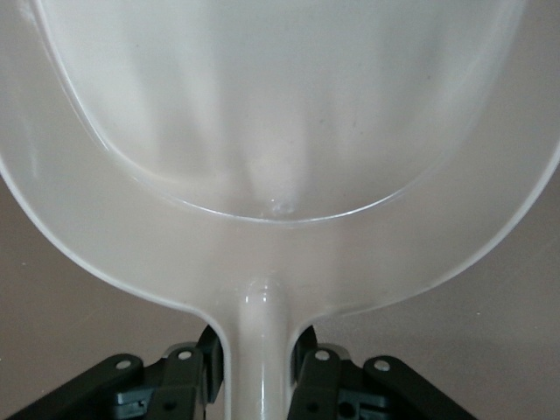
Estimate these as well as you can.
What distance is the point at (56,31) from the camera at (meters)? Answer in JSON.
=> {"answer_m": 0.148}
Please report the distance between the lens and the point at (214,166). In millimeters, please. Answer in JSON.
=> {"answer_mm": 179}
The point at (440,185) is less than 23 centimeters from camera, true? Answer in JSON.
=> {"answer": true}
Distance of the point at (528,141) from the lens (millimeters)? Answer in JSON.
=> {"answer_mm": 129}
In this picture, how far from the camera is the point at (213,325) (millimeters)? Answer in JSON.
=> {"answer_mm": 132}
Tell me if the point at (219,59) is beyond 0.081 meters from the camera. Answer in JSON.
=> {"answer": true}
